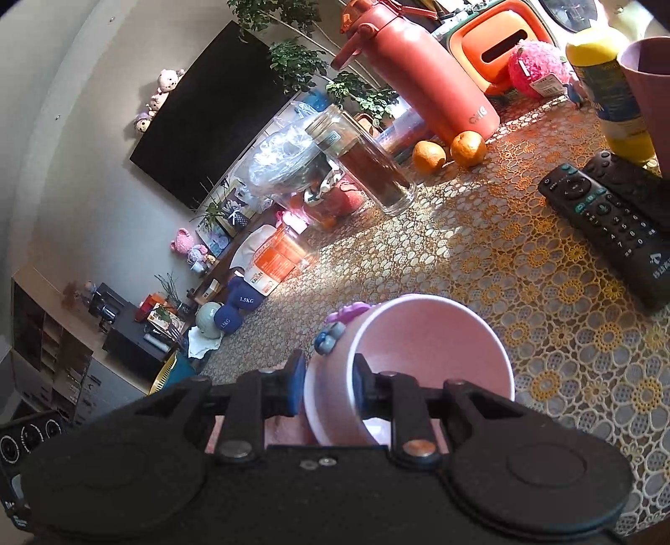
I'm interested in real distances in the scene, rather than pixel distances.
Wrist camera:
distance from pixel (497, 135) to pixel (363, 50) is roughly 215 mm
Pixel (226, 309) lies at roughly 677 mm from the camera.
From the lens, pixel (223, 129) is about 1709 mm away.
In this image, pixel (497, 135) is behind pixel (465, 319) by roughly 205 mm.
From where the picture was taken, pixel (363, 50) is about 329 mm away.
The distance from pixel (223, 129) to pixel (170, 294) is 1484 mm.
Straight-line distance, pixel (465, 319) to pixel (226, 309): 614 mm.
